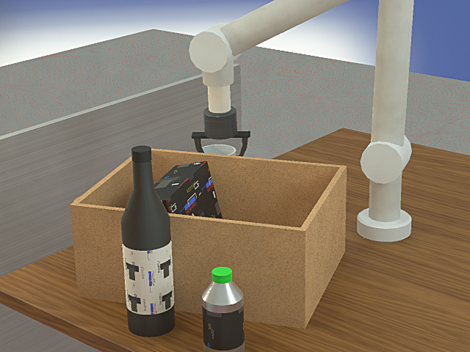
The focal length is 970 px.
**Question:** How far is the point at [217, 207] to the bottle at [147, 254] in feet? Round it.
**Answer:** 1 ft

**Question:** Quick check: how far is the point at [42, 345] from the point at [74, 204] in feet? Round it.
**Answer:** 3 ft

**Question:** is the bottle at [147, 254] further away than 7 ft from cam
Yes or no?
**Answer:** No

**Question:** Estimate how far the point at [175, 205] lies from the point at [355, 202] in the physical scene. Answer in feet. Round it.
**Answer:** 2 ft

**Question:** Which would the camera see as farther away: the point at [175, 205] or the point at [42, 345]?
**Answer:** The point at [42, 345]

